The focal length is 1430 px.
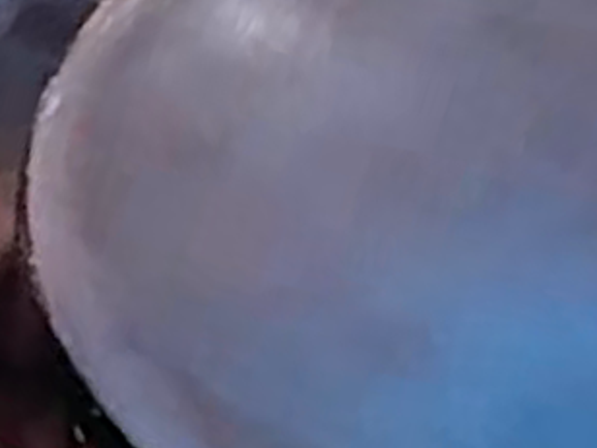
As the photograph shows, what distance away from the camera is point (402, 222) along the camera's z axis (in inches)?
23.22

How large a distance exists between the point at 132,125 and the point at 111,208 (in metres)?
0.048

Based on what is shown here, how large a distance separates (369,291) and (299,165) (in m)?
0.070

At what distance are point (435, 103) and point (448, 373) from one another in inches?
5.14

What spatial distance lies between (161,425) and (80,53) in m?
0.192

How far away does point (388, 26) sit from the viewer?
0.654 metres

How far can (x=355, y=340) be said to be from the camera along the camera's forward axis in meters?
0.556

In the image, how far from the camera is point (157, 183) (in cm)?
59.7

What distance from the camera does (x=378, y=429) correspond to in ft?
1.777

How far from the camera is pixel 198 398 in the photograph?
1.777 ft

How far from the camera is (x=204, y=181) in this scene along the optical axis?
599mm

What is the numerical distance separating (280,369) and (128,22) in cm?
19.8

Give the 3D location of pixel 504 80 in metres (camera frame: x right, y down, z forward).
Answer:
(0.091, -0.063, 0.630)

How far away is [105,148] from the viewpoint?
2.009ft

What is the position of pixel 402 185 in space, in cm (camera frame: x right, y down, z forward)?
(4.3, -1.6, 60.0)

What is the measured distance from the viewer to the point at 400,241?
0.583 metres

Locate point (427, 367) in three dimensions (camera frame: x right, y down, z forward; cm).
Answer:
(4.9, 5.5, 55.4)

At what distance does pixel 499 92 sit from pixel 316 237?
0.111m
